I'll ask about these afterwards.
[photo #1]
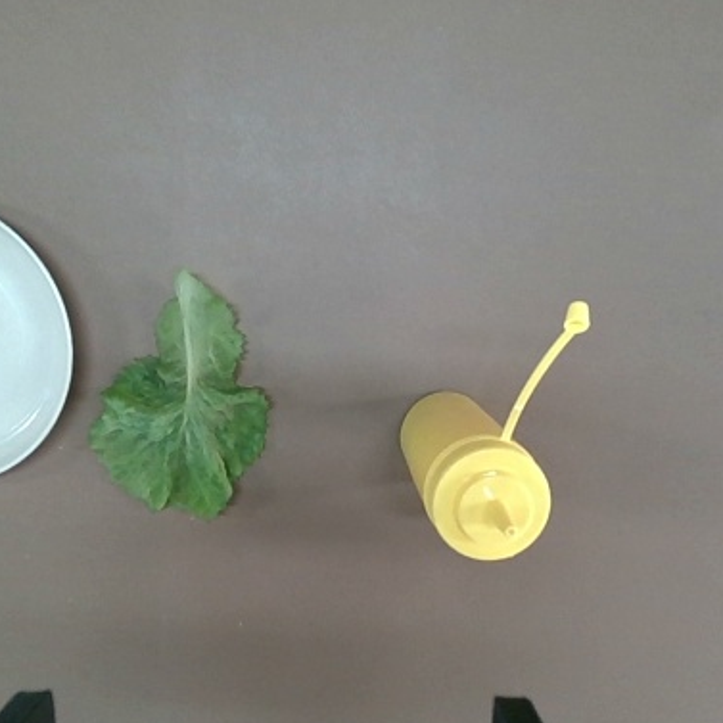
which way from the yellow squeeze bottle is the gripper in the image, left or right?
left

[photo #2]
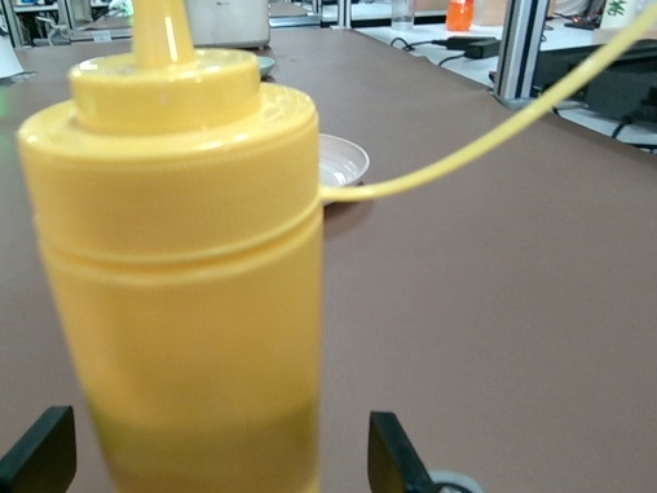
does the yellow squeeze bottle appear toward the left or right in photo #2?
left

